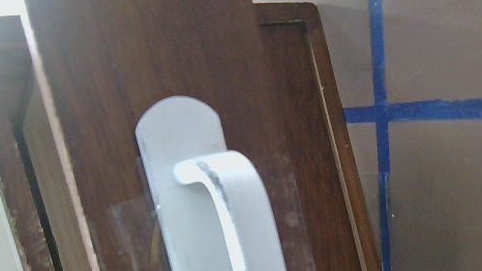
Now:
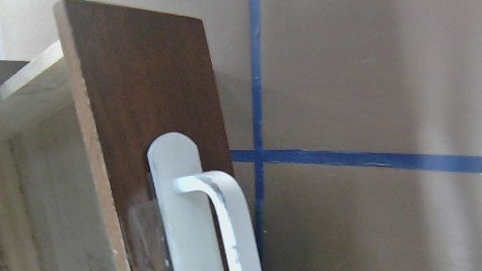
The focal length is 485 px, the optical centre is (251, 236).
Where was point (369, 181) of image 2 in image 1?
out of view
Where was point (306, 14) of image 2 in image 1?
out of view
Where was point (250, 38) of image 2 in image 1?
out of view
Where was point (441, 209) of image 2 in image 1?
out of view
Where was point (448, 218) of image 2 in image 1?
out of view
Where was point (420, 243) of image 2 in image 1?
out of view
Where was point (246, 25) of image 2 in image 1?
out of view
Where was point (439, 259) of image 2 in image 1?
out of view
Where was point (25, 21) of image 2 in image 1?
out of view
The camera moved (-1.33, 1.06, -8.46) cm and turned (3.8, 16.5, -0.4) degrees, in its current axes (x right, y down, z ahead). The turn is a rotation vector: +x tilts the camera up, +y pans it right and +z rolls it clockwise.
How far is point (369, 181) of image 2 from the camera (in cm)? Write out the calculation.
In image 1: out of view, so can't triangulate
Depth by eye ≈ 32.8 cm
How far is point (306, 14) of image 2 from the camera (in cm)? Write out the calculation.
In image 1: out of view, so can't triangulate
Depth by eye ≈ 32.9 cm
